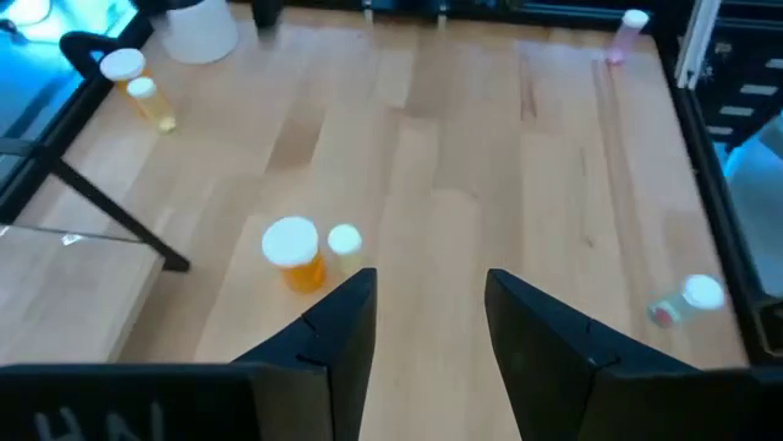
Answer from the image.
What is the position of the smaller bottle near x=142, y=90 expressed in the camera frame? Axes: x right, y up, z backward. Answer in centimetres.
(-27.0, 14.3, -42.0)

